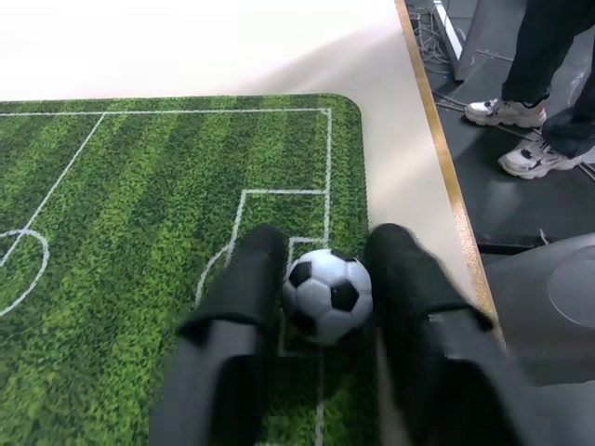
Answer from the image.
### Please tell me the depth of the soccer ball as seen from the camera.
Approx. 80 millimetres.

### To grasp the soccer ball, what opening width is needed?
Approx. 20 millimetres.

